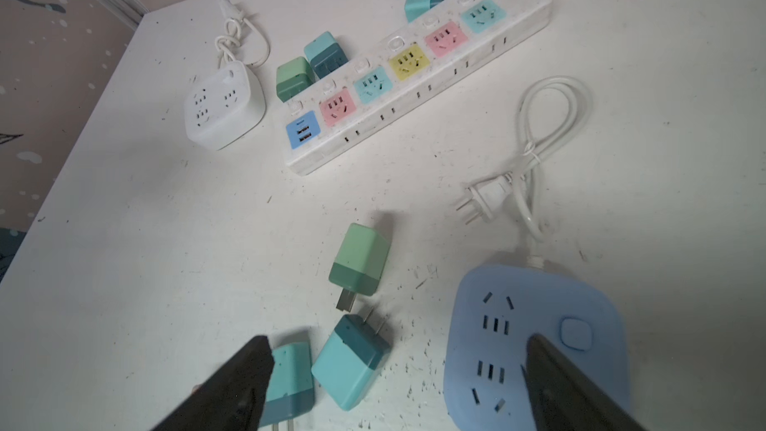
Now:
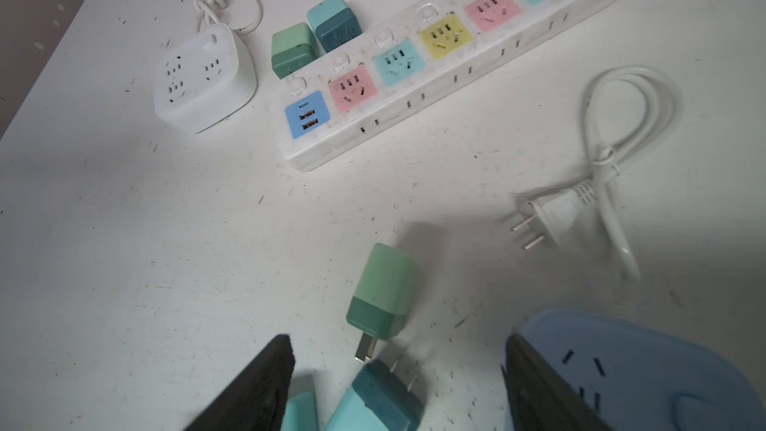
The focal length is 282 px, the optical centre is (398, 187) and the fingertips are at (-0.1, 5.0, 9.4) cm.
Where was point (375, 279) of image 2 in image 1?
[350, 248]
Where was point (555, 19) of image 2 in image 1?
[496, 43]
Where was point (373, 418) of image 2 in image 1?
[348, 350]
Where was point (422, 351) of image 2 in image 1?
[391, 307]
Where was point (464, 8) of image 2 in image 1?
[424, 39]
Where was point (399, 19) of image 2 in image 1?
[374, 50]
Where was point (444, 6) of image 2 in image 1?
[409, 38]
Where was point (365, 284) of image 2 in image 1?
[343, 252]
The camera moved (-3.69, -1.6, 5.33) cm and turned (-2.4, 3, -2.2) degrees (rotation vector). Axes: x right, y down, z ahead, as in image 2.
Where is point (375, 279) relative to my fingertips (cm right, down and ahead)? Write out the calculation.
In image 1: (350, 248)
Lens distortion: small
Without the rotation = (350, 248) rotated by (2.4, -3, 2.2) degrees = (333, 234)
Disparity in y = 234 − 279 = -45 px
Pixels from centre = 234 − 187 = 47 px
Depth = (focal length × move down − pixels from centre × move ahead) / disparity = (282 × (-1.6) − 47 × 5.33) / (-45) = (-451.2 − 250.51) / (-45) = -701.71 / (-45) = 15.6 cm
Right of the camera ≈ -1.3 cm
Down from the camera ≈ 4.8 cm
Offset = (right, down, depth) − fingertips = (-1.3, 4.8, 15.6) − (-0.1, 5.0, 9.4) = (-1.2, -0.2, 6.2) cm
Between the fingers? no
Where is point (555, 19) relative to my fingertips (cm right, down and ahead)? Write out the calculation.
In image 1: (496, 43)
Lens distortion: small
Without the rotation = (496, 43) rotated by (2.4, -3, 2.2) degrees = (487, 34)
Disparity in x = 487 − 555 = -68 px
Pixels from centre = 487 − 398 = 89 px
Depth = (focal length × move right − pixels from centre × move ahead) / disparity = (282 × (-3.69) − 89 × 5.33) / (-68) = (-1040.58 − 474.37) / (-68) = -1514.95 / (-68) = 22.3 cm
Right of the camera ≈ 12.5 cm
Down from the camera ≈ -12.5 cm
Offset = (right, down, depth) − fingertips = (12.5, -12.5, 22.3) − (-0.1, 5.0, 9.4) = (12.6, -17.5, 12.9) cm
Between the fingers? no
